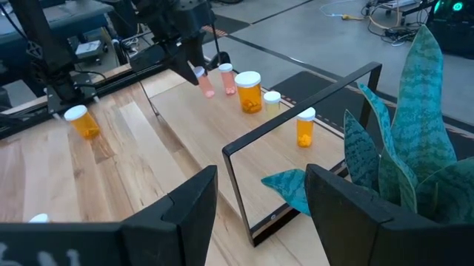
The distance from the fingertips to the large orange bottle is 32 cm.
